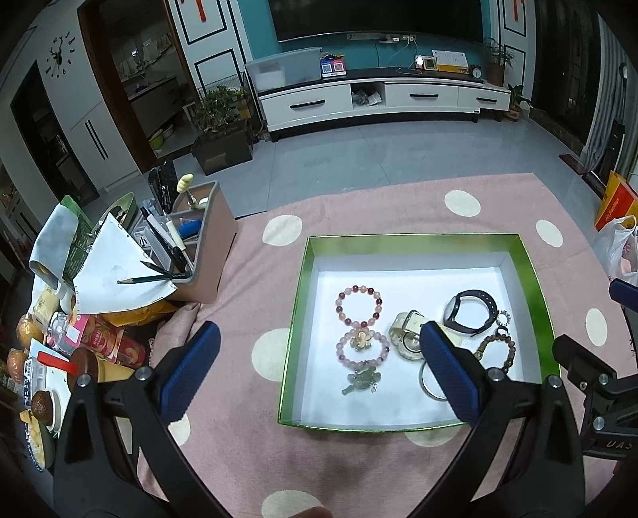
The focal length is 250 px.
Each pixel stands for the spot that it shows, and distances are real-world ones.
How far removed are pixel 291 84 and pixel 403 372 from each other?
1.67 m

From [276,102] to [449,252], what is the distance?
1549mm

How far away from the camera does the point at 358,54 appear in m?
1.39

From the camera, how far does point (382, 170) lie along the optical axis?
1245mm

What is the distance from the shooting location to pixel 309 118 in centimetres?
150.6

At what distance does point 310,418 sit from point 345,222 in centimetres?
29.5

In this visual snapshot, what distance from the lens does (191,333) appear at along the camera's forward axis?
0.31 meters

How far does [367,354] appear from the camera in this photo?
0.26 m

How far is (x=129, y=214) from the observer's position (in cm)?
33.9

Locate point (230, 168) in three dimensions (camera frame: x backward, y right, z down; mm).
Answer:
(-1522, -600, -568)

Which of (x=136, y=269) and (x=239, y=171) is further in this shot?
(x=239, y=171)

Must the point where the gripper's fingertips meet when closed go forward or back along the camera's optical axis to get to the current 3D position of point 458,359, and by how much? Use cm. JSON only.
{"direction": "back", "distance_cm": 5.6}

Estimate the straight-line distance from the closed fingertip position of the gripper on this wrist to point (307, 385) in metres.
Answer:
0.16

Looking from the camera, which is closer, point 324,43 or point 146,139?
point 324,43

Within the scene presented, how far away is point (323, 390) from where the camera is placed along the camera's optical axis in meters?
0.24

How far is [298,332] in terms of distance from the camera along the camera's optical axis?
9.33 inches

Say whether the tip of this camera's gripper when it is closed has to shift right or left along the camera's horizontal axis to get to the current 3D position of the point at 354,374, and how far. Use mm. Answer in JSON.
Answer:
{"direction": "right", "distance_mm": 39}

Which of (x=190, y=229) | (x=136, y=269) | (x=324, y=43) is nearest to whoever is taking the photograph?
(x=136, y=269)

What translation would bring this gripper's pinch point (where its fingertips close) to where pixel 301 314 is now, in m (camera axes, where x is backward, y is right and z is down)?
(-0.119, -0.018, 0.030)

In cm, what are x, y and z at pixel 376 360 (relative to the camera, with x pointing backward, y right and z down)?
(-25.3, 6.5, 12.2)

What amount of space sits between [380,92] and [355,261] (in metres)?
1.65

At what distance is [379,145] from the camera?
141.4 centimetres

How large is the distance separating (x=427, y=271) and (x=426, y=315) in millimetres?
66

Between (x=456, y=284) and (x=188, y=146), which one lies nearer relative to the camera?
(x=456, y=284)

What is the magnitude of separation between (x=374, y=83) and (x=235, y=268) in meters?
1.70

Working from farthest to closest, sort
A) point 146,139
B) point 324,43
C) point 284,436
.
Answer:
point 146,139, point 324,43, point 284,436

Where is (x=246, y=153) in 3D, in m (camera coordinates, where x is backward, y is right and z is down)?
(-1.489, -0.485, -0.660)
